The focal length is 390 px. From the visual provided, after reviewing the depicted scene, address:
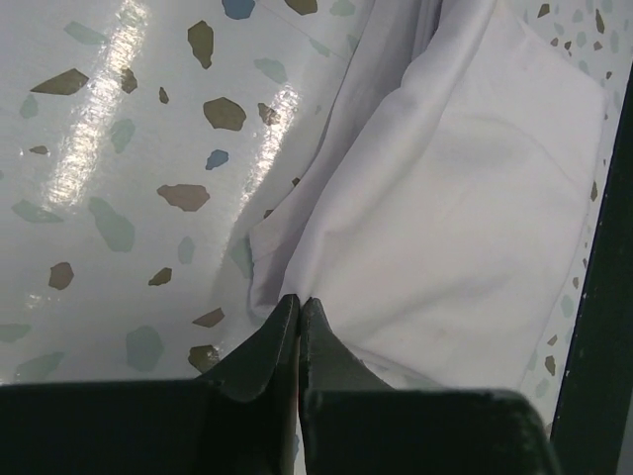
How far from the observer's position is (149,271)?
0.158 meters

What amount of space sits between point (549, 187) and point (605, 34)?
0.642 feet

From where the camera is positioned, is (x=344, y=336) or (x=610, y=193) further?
(x=610, y=193)

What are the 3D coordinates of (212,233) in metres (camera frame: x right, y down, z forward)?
(-0.049, -0.003, 0.170)

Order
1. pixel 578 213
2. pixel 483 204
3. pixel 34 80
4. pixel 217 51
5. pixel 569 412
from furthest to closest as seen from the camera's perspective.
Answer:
pixel 569 412
pixel 578 213
pixel 483 204
pixel 217 51
pixel 34 80

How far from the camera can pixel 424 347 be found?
7.91 inches

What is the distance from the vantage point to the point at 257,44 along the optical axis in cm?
17.6

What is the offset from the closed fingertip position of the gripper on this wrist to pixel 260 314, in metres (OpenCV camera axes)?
(-0.021, 0.010, 0.034)

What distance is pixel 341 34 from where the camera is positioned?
7.79 inches

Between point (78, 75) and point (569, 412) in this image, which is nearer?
point (78, 75)

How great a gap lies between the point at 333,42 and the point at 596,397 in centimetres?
36.4

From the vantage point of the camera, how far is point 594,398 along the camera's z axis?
335 mm

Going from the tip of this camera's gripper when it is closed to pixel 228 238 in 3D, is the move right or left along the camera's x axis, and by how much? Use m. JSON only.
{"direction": "left", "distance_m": 0.034}

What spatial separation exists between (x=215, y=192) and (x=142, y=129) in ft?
0.124

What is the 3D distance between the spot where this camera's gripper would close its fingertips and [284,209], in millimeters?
54

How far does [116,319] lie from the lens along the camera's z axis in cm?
15.3

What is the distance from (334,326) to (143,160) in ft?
0.346

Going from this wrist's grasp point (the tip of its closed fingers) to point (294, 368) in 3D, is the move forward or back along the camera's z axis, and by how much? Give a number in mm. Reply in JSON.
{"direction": "back", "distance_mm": 59}

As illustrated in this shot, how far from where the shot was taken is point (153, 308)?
160 mm

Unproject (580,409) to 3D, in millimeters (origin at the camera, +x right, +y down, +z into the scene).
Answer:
(220, 144, 325)

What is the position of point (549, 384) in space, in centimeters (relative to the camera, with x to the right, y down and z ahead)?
(18.2, 11.6, 30.7)

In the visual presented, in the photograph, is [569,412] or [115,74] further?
[569,412]

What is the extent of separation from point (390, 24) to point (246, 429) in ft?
0.735

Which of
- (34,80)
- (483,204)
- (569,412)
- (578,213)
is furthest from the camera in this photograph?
(569,412)

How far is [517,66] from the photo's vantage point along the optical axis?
0.793 feet

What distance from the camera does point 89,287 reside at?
0.148 metres

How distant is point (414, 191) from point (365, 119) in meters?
0.049
